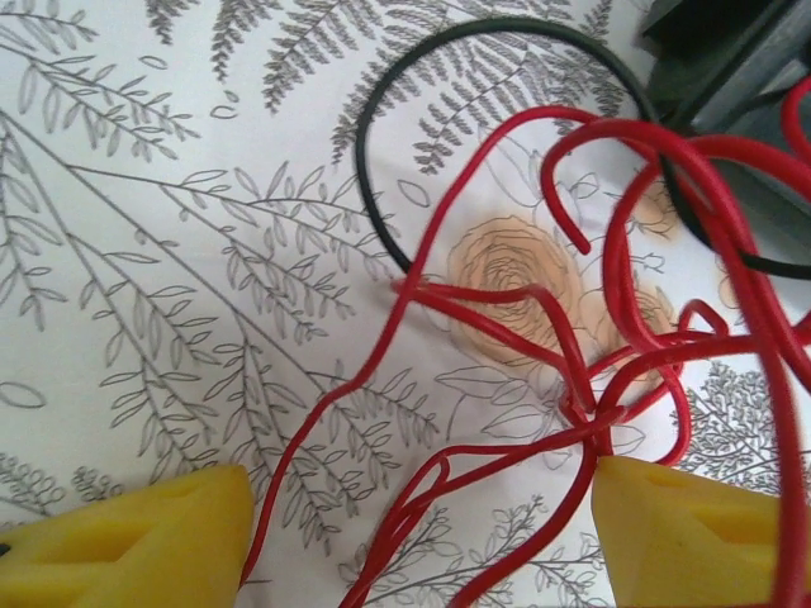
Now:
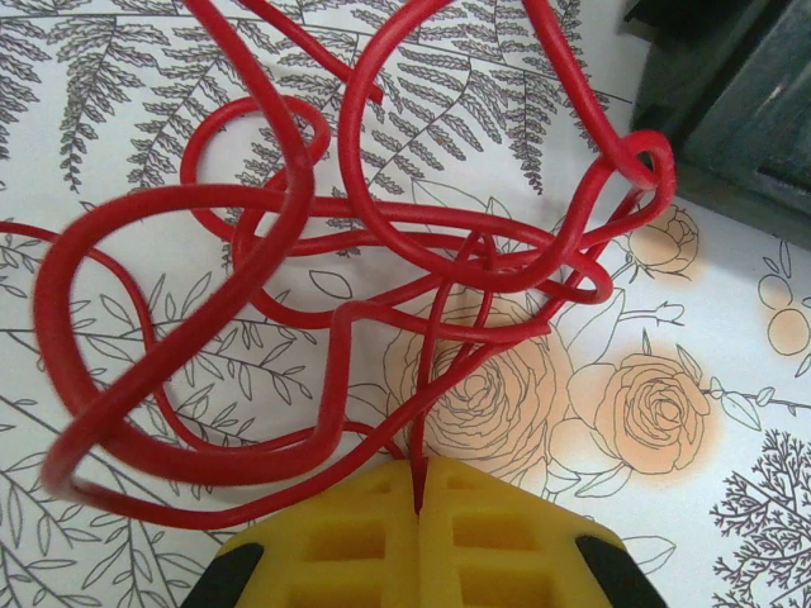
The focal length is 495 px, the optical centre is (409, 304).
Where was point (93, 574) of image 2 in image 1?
[213, 390]
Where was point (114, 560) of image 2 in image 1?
[230, 382]
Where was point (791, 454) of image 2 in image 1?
[727, 381]
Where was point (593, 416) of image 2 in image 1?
[595, 329]
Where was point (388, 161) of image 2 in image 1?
[463, 107]
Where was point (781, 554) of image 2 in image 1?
[715, 453]
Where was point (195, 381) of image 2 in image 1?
[304, 250]
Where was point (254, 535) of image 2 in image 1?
on the gripper
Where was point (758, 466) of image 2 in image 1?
[705, 386]
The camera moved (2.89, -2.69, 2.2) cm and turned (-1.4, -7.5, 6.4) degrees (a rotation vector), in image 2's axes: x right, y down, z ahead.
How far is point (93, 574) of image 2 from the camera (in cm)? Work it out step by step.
Same point in image 1: (213, 390)
Lens distortion: small
Without the rotation = (213, 390) rotated by (1.4, 7.5, -6.4) degrees = (295, 391)
Disparity in x = 295 - 93 = 202 px
Pixels from centre = 295 - 409 = -114 px
Depth = (focal length * move right - pixels from centre * move ahead) / disparity = (495 * 2.89 - (-114) * 2.2) / 202 = (1430.55 - (-250.8)) / 202 = 1681.35 / 202 = 8.3 cm
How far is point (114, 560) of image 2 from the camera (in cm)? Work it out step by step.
Same point in image 1: (230, 382)
Lens distortion: small
Without the rotation = (230, 382) rotated by (1.4, 7.5, -6.4) degrees = (309, 382)
Disparity in x = 309 - 114 = 195 px
Pixels from centre = 309 - 409 = -100 px
Depth = (focal length * move right - pixels from centre * move ahead) / disparity = (495 * 2.89 - (-100) * 2.2) / 195 = (1430.55 - (-220)) / 195 = 1650.55 / 195 = 8.5 cm
